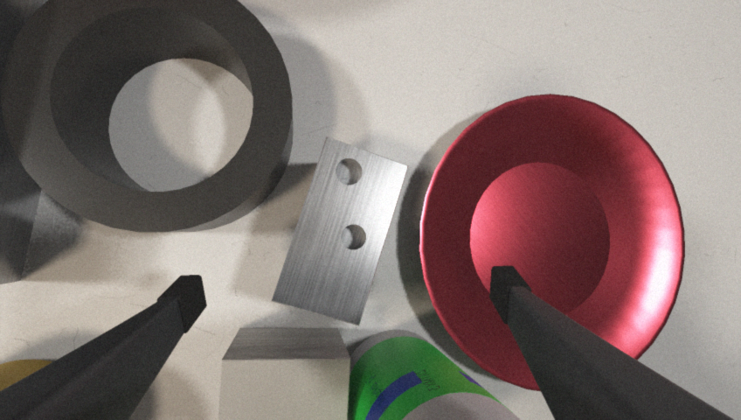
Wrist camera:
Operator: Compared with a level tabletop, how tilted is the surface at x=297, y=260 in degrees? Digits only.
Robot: 0
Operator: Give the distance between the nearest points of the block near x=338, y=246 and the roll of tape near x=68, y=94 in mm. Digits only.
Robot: 15
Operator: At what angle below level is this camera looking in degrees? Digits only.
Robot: 79
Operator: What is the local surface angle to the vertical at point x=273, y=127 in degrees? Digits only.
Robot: 90
